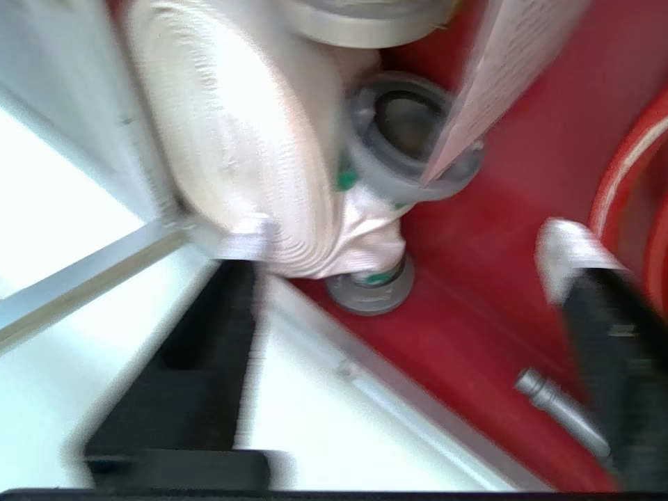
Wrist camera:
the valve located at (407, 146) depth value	32.5 cm
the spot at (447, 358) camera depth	49.9 cm
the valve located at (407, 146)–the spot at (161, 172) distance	25.9 cm
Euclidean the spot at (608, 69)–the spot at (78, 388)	51.1 cm
